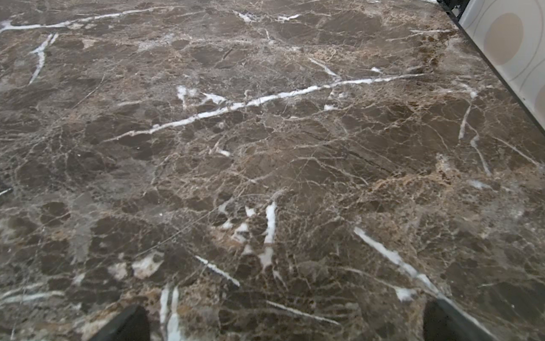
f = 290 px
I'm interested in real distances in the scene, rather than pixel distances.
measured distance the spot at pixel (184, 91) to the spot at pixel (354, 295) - 19.4 cm
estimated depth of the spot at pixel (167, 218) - 18.2 cm
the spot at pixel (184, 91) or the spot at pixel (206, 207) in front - the spot at pixel (206, 207)
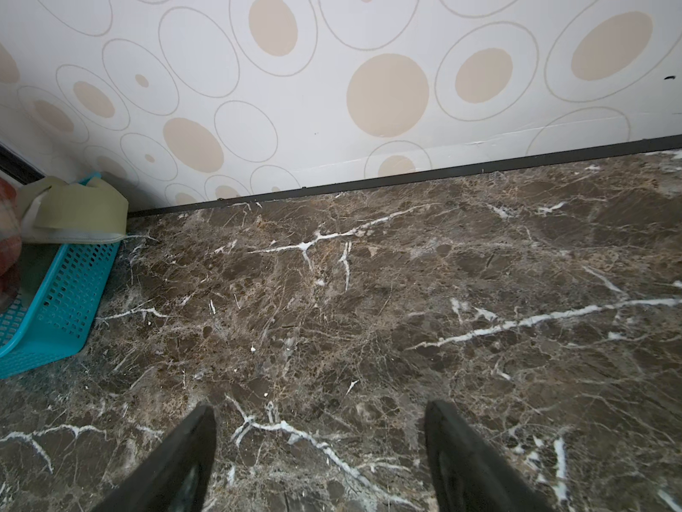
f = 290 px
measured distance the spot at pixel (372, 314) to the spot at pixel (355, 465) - 13.8 cm
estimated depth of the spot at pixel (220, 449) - 30.7 cm
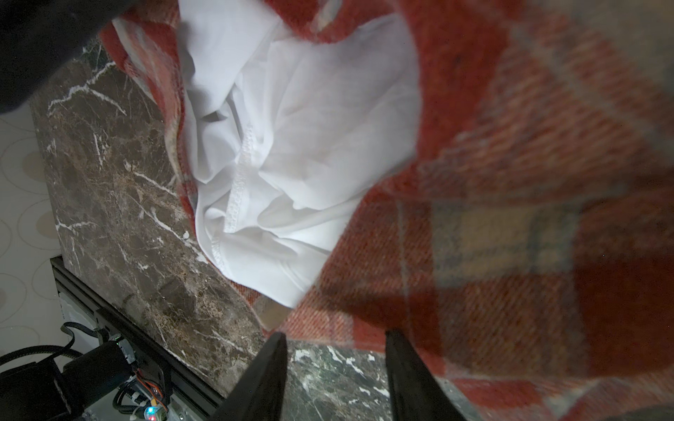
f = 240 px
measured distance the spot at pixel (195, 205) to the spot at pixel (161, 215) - 15.5 cm
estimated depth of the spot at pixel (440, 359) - 9.6 cm
